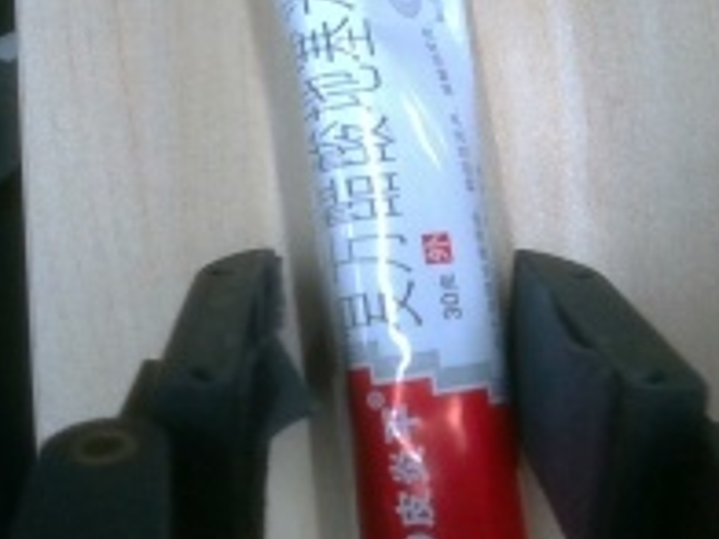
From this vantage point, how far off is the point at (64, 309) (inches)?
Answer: 4.3 in
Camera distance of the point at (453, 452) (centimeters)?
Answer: 9.1 cm
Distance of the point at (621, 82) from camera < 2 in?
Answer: no
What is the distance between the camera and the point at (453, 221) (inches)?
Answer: 4.1 in
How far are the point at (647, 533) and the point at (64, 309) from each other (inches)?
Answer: 3.1 in
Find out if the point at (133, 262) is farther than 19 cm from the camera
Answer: no
